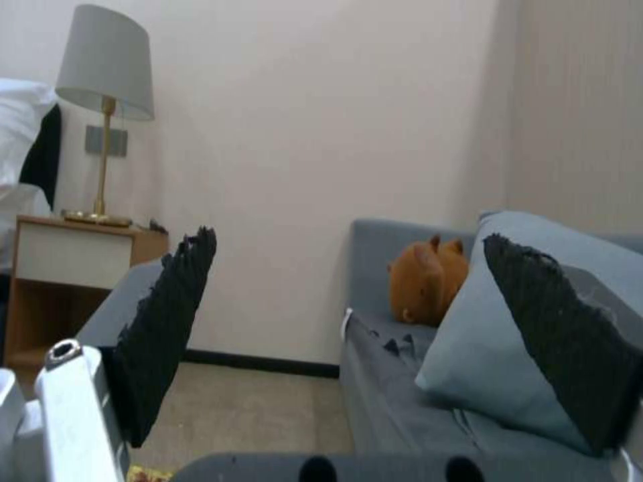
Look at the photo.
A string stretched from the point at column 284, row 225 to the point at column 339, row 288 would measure 0.34 m.
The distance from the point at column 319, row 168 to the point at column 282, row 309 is 0.53 m.
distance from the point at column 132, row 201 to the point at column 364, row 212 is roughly 1.07 m
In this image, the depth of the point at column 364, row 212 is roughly 1.57 m.
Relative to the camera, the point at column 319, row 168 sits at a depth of 1.55 m.
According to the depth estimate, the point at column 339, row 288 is 1.55 m from the camera.
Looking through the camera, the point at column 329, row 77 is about 1.57 m away.
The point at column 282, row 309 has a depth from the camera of 1.53 m.
